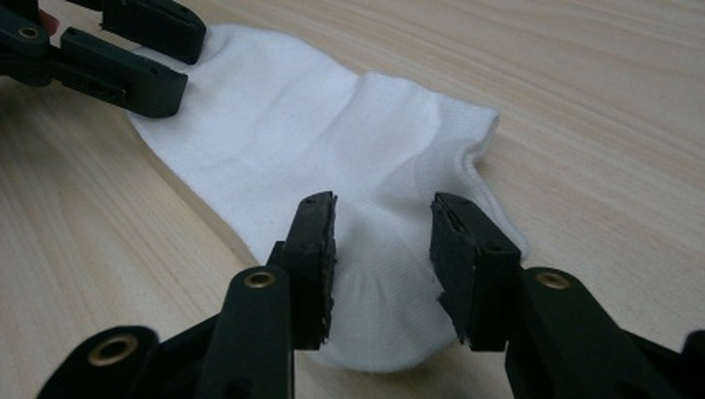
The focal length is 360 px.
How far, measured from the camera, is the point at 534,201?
0.118 metres

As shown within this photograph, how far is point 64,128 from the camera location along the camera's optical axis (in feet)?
0.575

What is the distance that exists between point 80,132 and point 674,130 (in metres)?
0.245

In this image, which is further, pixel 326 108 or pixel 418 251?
pixel 326 108

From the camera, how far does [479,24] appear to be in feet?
0.535

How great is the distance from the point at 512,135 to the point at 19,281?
0.193 m

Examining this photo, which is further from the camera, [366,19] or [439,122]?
[366,19]

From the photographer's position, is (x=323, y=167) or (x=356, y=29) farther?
(x=356, y=29)

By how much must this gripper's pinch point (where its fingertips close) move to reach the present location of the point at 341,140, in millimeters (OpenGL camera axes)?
(-12, 26, -10)

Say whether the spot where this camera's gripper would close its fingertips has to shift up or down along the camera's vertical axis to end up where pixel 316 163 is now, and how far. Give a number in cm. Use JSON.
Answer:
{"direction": "up", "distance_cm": 1.8}

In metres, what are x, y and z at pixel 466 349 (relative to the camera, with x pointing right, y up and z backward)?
(0.029, -0.038, -0.092)

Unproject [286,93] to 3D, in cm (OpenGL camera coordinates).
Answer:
(-2.7, 4.4, -15.1)

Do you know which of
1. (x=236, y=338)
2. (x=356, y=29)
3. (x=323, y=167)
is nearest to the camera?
(x=236, y=338)

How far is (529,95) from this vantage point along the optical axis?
0.139 m

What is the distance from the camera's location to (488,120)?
0.335ft

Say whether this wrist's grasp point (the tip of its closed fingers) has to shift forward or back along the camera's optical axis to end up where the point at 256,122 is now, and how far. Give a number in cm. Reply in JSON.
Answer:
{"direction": "forward", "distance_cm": 3.5}

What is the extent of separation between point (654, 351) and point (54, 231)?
190 millimetres

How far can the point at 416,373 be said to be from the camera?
86 mm

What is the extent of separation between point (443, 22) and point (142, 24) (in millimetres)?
136

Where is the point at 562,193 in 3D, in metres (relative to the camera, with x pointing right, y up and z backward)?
(0.069, 0.002, -0.118)

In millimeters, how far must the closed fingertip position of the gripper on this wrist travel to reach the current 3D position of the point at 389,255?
20

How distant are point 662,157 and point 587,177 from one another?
0.025 m

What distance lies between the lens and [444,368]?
0.092m

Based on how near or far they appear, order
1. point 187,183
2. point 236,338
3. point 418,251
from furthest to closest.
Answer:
1. point 187,183
2. point 418,251
3. point 236,338

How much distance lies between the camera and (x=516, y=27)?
15.8 cm

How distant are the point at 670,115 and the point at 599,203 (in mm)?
46

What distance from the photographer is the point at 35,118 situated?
0.182 meters
